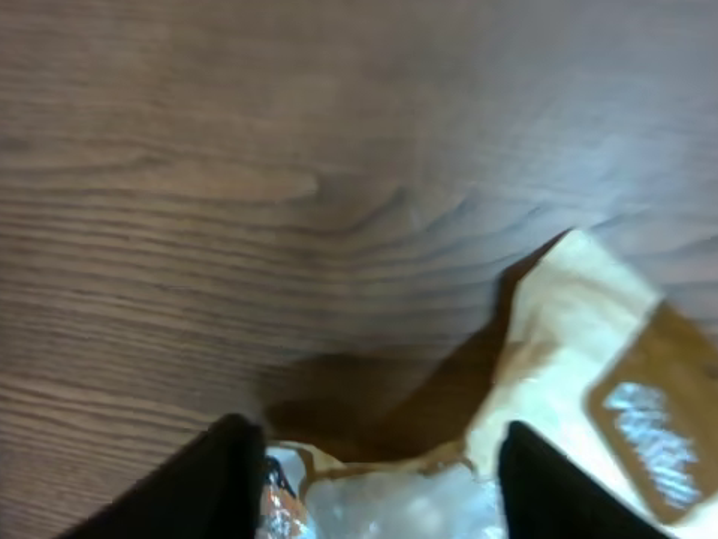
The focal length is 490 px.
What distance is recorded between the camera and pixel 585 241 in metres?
0.203

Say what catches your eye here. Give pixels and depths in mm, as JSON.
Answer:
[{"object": "pouch", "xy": [645, 391], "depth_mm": 169}]

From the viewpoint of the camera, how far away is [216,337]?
240mm

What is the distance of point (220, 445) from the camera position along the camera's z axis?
0.261ft

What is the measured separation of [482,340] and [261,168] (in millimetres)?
128

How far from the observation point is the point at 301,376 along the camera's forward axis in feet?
0.766

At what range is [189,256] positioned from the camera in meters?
0.237

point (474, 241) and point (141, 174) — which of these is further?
point (141, 174)

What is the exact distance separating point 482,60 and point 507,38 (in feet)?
0.044

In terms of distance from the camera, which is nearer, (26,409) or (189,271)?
(189,271)

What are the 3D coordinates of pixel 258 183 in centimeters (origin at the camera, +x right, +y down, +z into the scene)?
(-4.7, -4.0, 22.7)

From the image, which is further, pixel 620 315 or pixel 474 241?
pixel 474 241

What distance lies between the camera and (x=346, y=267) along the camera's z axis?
224 mm

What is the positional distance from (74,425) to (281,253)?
0.149 meters

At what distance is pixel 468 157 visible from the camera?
210 mm

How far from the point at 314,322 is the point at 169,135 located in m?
0.112

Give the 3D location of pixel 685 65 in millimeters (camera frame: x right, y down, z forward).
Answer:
(132, -83, 190)

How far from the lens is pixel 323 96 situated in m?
0.218
